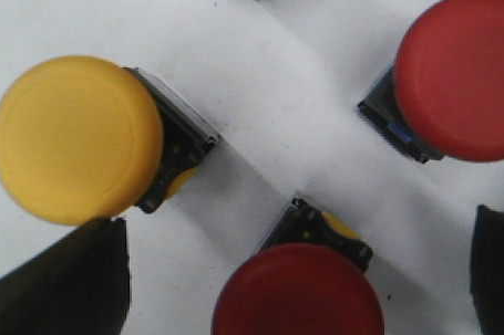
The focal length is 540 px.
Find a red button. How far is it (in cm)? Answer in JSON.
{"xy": [296, 324], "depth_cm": 12.0}
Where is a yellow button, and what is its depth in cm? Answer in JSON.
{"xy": [78, 134], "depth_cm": 12.0}
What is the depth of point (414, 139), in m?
0.16
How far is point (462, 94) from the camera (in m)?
0.12
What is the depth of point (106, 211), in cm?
12.1
